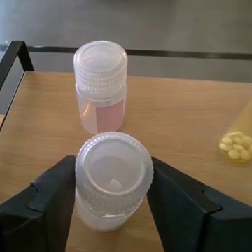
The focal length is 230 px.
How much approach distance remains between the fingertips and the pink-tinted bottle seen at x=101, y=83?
Roughly 3.4 centimetres.
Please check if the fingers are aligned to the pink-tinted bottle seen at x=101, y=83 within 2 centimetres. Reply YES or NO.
NO
